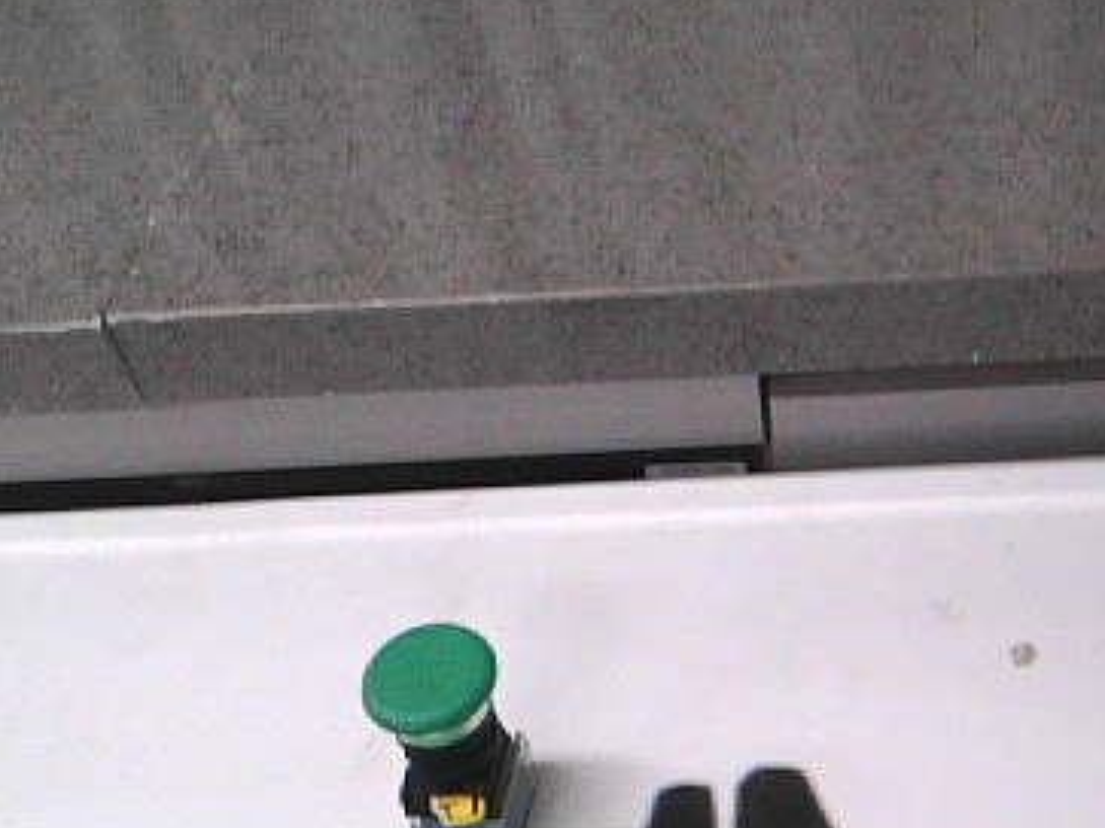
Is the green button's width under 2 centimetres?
Nope.
